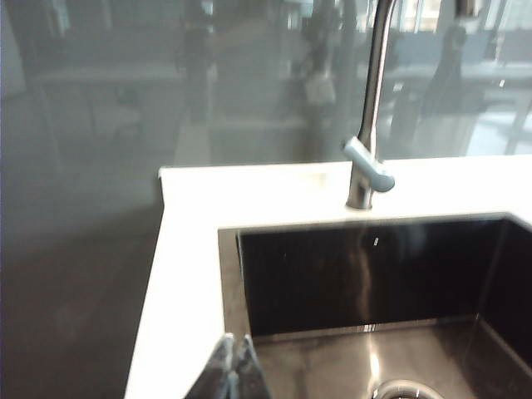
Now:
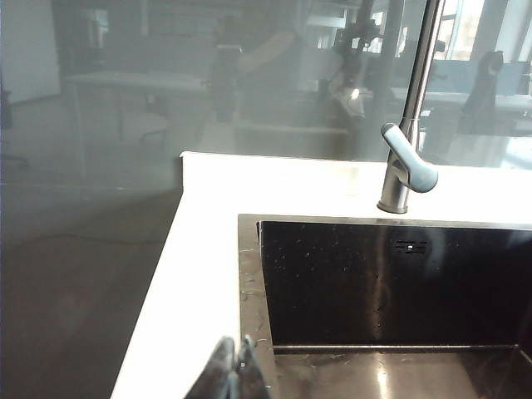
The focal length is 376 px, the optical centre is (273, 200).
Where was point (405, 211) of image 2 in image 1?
[370, 207]
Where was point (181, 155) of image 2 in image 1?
[159, 172]
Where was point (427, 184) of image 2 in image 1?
[387, 186]
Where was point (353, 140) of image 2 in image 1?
[320, 143]
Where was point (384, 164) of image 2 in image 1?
[350, 163]
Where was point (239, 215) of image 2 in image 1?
[219, 230]
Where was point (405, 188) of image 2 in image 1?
[369, 187]
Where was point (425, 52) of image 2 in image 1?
[377, 59]
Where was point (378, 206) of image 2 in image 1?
[346, 207]
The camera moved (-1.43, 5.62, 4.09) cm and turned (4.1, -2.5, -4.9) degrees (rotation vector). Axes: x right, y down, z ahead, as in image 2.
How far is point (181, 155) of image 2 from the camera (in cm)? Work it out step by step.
Same point in image 1: (159, 172)
Lens distortion: small
Without the rotation = (159, 172) rotated by (-4.1, 2.5, 4.9) degrees = (179, 190)
Parallax in y = 190 − 155 = 35 px
Pixels from centre = 190 − 200 = -10 px
Depth = (focal length × move down − pixels from centre × move ahead) / parallax = (376 × 5.62 − (-10) × 4.09) / 35 = (2113.12 − (-40.9)) / 35 = 2154.02 / 35 = 61.5 cm
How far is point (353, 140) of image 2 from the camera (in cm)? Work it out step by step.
Same point in image 1: (320, 143)
Lens distortion: small
Without the rotation = (320, 143) rotated by (-4.1, 2.5, 4.9) degrees = (340, 175)
Parallax in y = 175 − 140 = 35 px
Pixels from centre = 175 − 200 = -25 px
Depth = (focal length × move down − pixels from centre × move ahead) / parallax = (376 × 5.62 − (-25) × 4.09) / 35 = (2113.12 − (-102.25)) / 35 = 2215.37 / 35 = 63.3 cm
